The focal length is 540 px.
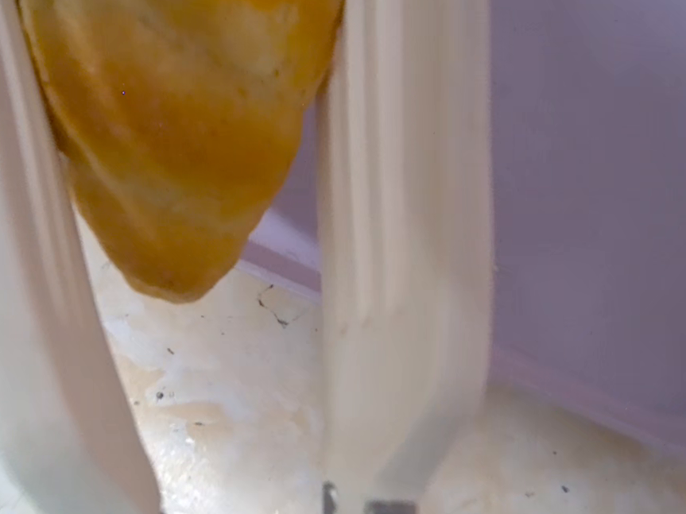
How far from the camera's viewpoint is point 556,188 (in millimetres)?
173

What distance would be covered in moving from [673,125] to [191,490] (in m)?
0.18

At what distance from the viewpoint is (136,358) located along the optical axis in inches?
5.87

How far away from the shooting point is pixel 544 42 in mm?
169

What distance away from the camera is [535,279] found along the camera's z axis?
0.17 metres

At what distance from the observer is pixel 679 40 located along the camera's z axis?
17.8 centimetres

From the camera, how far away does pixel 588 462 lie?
0.606 ft

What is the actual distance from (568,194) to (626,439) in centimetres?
8.0

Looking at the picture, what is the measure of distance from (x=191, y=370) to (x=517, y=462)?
0.11 metres

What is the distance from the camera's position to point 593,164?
0.573 ft

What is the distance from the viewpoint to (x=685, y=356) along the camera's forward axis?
18.6 cm

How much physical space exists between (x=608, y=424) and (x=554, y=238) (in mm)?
58

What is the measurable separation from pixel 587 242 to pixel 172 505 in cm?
14.8

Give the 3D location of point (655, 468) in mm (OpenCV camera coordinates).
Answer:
(104, 68, 190)

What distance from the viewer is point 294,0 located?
0.243 ft

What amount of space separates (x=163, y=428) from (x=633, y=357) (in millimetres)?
149

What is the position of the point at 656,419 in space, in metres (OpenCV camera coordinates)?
(0.100, 0.050, 0.185)

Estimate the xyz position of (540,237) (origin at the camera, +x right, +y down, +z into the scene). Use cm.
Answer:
(5.8, -0.4, 17.3)
